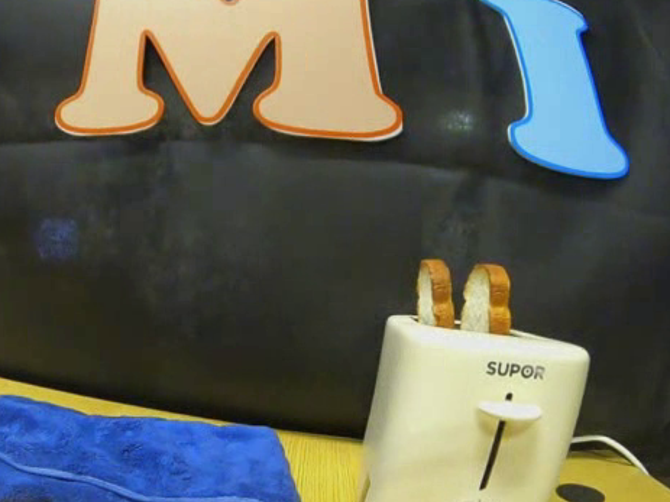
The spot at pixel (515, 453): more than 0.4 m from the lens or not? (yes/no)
No.

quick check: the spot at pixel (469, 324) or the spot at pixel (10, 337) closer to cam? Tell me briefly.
Looks like the spot at pixel (469, 324).

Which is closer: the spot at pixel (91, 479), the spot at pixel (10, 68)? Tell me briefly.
Should be the spot at pixel (91, 479).

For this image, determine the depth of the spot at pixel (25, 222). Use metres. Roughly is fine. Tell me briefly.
The spot at pixel (25, 222) sits about 0.46 m away.

